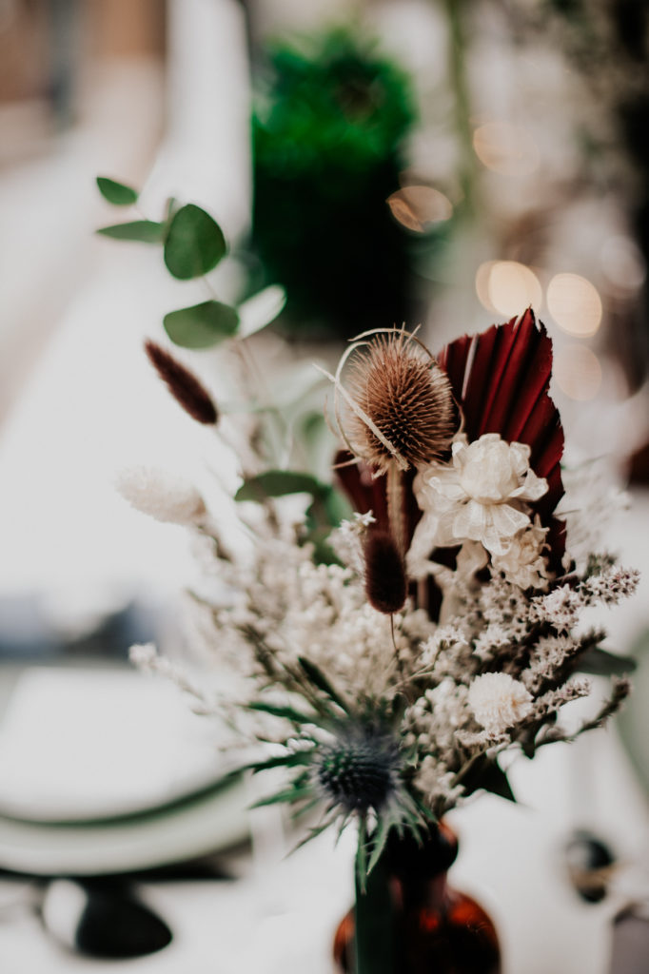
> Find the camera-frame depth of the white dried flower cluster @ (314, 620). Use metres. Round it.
Relative to the camera, the white dried flower cluster @ (314, 620) sits at a depth of 0.38 m.
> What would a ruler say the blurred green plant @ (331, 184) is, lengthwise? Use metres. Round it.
Taking its longest dimension, the blurred green plant @ (331, 184) measures about 0.36 m.
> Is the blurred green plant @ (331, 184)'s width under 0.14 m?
No
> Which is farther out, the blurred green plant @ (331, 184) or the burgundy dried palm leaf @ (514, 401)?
Between the blurred green plant @ (331, 184) and the burgundy dried palm leaf @ (514, 401), the greater distance from the camera belongs to the blurred green plant.
